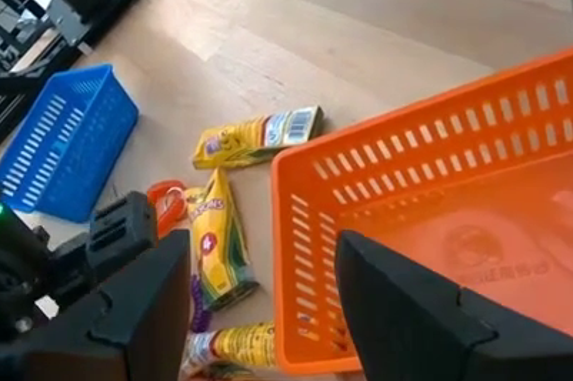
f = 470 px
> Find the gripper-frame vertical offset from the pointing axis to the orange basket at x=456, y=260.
0.063 m down.
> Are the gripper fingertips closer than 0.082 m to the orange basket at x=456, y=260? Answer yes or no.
No.
